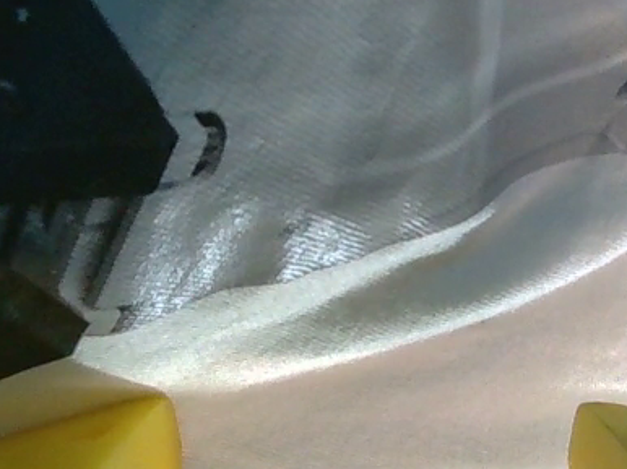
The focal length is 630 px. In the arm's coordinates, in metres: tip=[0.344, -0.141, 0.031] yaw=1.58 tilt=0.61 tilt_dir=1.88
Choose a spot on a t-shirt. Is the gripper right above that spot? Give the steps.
T-shirt: pixel (380, 349)
Where the gripper would land: (337, 399)
Error right in the image ≈ 0.006 m
Error up in the image ≈ 0.010 m
Image right, in the arm's axes = (cos(yaw), sin(yaw)) = (cos(1.58), sin(1.58)) = (-0.009, 1.000)
Image up, in the arm's axes = (-sin(yaw), cos(yaw)) = (-1.000, -0.009)
Move = error right * image right + error up * image up = 0.006 * (-0.009, 1.000) + 0.010 * (-1.000, -0.009) = (-0.010, 0.006) m
Target = tip + move = (0.344, -0.141) + (-0.010, 0.006) = (0.334, -0.135) m
Length of the move = sqrt((-0.010)^2 + 0.006^2) = 0.012 m
Lined up (within 0.02 m)? 0.012 < 0.02, so yes
